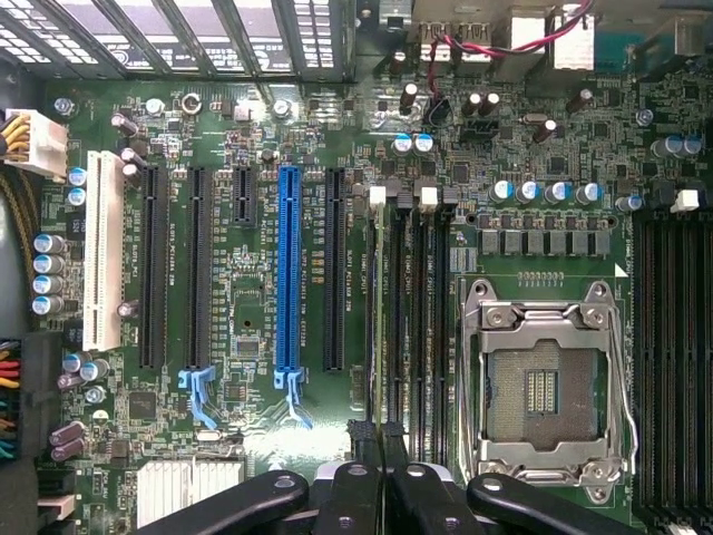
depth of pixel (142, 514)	7.5 in
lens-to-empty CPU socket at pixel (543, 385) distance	7.9 in
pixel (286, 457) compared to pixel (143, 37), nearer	Pixel (143, 37)
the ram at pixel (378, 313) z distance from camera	7.7 in
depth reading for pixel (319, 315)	8.0 in
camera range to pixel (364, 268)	8.0 in
